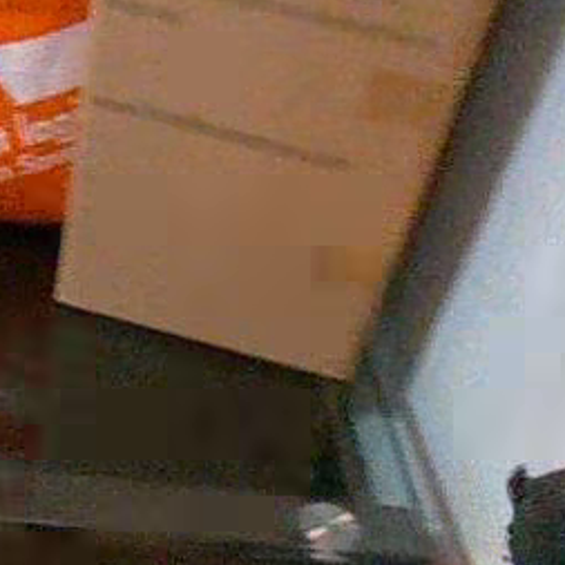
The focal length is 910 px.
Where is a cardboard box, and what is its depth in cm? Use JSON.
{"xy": [289, 34], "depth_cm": 40.0}
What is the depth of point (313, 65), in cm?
40.5
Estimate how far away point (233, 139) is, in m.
0.433
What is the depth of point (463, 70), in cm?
39.5
